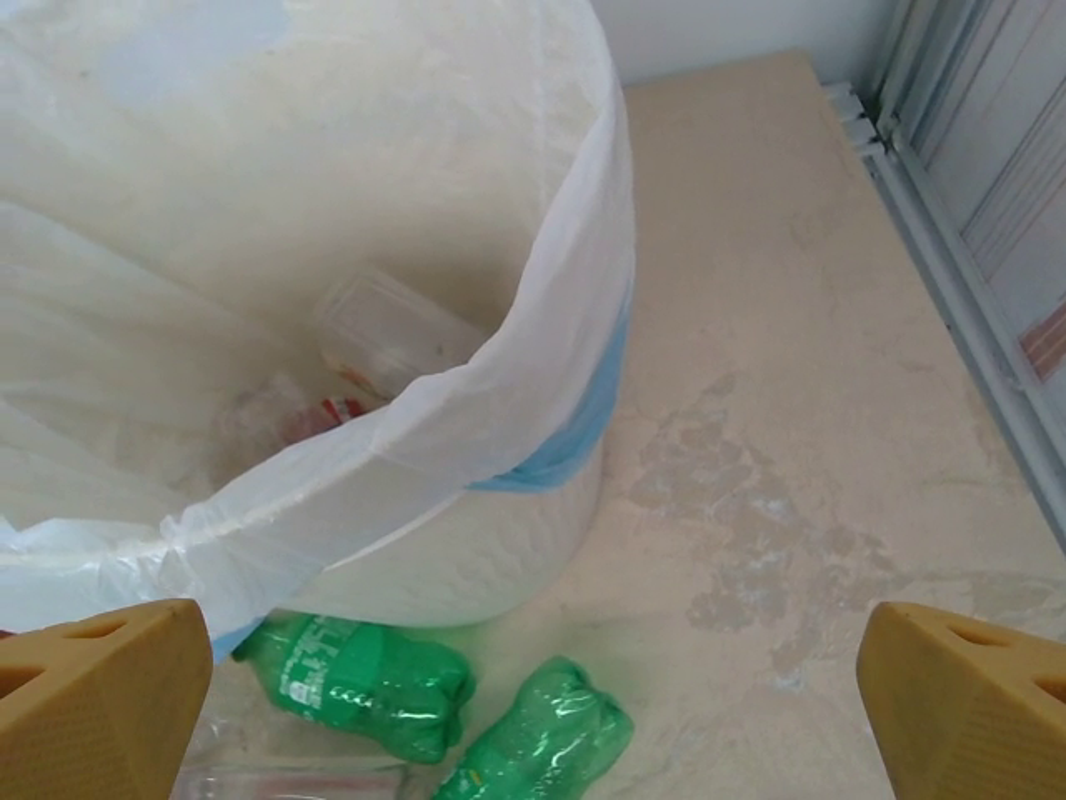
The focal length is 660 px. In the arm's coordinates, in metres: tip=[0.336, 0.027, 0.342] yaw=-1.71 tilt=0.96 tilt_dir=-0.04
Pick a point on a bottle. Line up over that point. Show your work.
Bottle: pixel (563, 732)
Spot straight below the gripper: (615, 712)
Error right in the image: about -0.026 m
Error up in the image: about -0.010 m
Image right, in the arm's axes = (cos(yaw), sin(yaw)) = (cos(-1.71), sin(-1.71)) = (-0.139, -0.990)
Image up, in the arm's axes = (-sin(yaw), cos(yaw)) = (0.990, -0.139)
Move = error right * image right + error up * image up = -0.026 * (-0.139, -0.990) + (-0.010) * (0.990, -0.139) = (-0.006, 0.027) m
Target = tip + move = (0.336, 0.027) + (-0.006, 0.027) = (0.330, 0.054) m
Length of the move = sqrt((-0.006)^2 + 0.027^2) = 0.028 m
Lined up before the move (within 0.02 m)? 0.028 >= 0.02, so no
